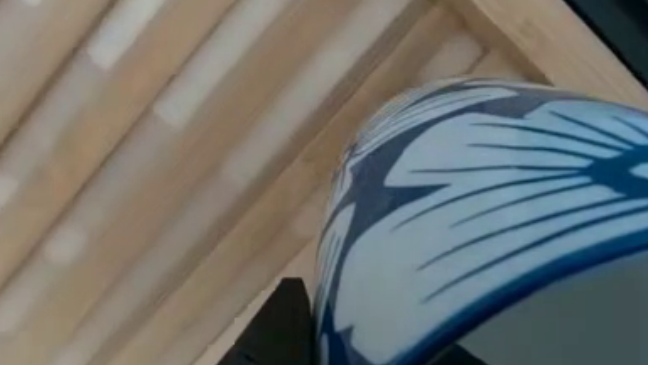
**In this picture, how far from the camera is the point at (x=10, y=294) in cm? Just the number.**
16.5

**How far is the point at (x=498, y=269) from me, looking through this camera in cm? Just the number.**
6.2

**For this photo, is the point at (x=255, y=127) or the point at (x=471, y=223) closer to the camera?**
point at (x=471, y=223)

